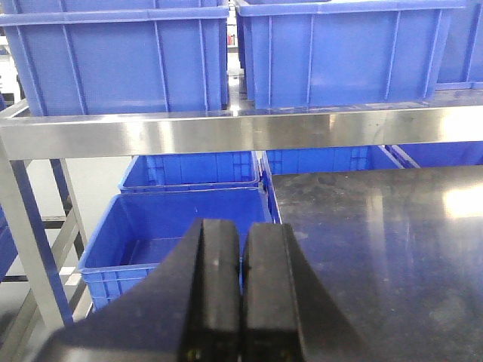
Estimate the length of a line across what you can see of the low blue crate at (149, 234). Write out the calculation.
Actual size ≈ 49.9 cm
Opposite edges: (79, 264), (257, 189)
Apparent size = √((257 - 79)² + (264 - 189)²) = 193 px
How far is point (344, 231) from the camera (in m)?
0.471
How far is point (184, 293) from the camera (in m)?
0.075
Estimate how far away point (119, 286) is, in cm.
80.3
